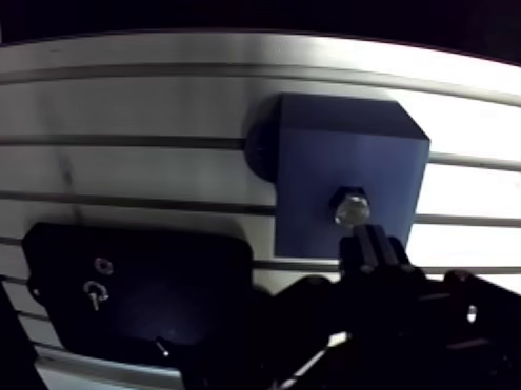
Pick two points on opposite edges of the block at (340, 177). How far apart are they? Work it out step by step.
Physical span ≈ 7.2 cm
Edge pixels: (277, 174), (419, 181)
Span in pixels = sqrt((419 - 277)^2 + (181 - 174)^2) = 142 px
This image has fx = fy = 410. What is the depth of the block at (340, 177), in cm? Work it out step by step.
Depth = focal length * physical span / span in pixels = 410 * 7.2 / 142 = 20.8 cm
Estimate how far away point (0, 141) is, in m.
0.260
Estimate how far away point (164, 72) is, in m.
0.241
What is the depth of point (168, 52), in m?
0.232
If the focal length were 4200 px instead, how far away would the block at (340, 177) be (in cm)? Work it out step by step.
Depth = focal length * physical span / span in pixels = 4200 * 7.2 / 142 = 213.0 cm
